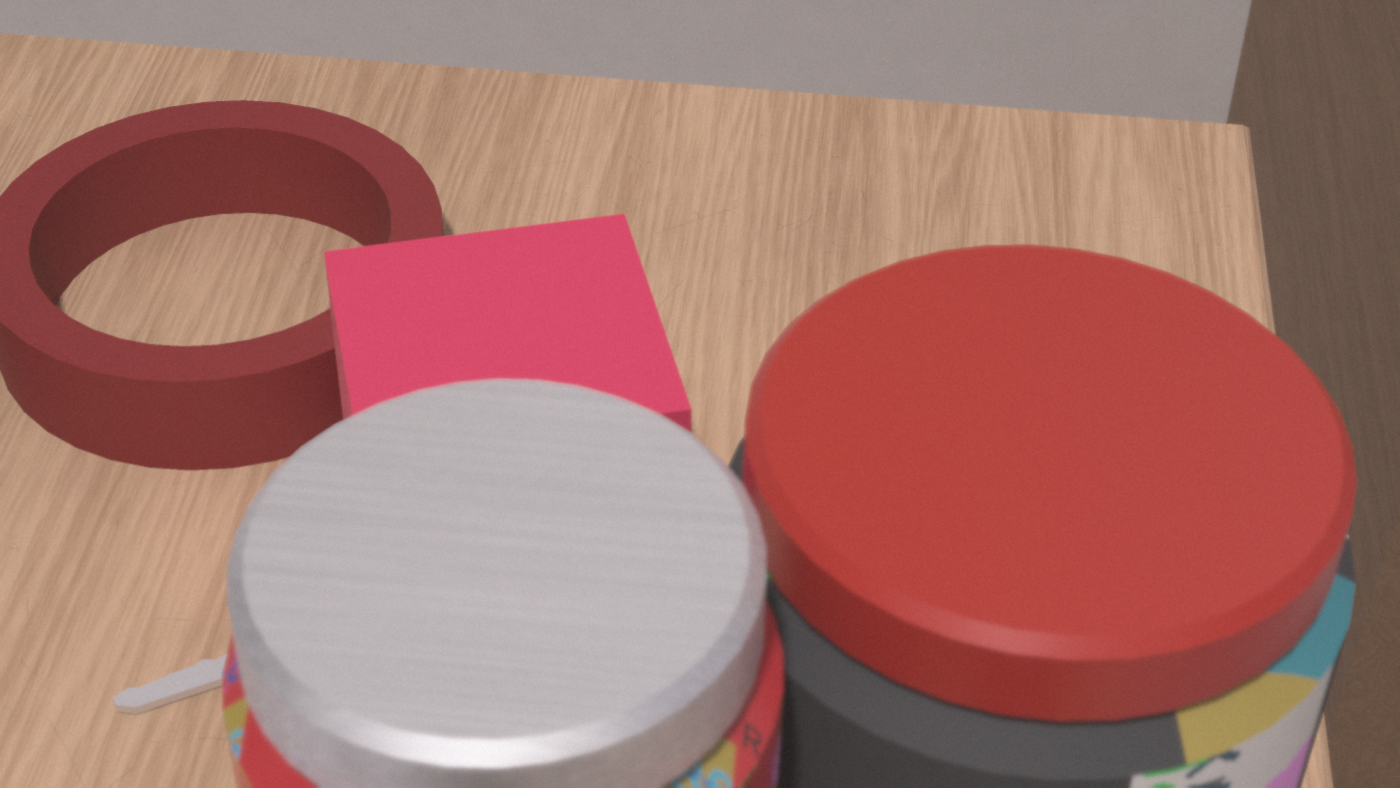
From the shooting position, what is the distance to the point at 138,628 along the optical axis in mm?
435

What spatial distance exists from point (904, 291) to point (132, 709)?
179mm

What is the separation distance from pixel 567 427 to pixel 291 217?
0.272m

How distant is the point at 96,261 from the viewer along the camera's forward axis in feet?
1.699

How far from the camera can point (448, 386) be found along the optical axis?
280mm

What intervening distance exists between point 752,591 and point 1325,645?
0.279 feet

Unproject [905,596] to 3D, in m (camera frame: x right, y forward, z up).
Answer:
(0.025, 0.276, -0.024)

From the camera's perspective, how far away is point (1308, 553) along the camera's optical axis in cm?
28.2

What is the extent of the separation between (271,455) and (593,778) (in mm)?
240

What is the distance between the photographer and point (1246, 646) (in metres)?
0.278

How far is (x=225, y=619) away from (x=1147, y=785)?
21.2cm

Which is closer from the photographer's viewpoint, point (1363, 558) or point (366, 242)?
point (366, 242)

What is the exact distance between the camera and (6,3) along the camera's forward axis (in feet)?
7.533

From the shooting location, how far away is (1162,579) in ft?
0.913

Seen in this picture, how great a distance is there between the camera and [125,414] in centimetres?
45.9

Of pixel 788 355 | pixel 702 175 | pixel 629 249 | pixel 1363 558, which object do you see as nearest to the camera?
pixel 788 355

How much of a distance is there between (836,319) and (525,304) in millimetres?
116

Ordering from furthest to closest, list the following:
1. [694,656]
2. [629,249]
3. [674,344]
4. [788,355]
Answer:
1. [674,344]
2. [629,249]
3. [788,355]
4. [694,656]

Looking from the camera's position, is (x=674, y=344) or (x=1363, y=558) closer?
(x=674, y=344)

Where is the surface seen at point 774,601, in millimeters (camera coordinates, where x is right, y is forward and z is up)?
(10, 297, -27)

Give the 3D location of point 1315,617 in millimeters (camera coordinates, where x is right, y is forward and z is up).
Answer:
(78, 291, -28)

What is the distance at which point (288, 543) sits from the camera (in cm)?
25.9

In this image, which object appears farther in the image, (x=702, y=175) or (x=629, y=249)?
(x=702, y=175)
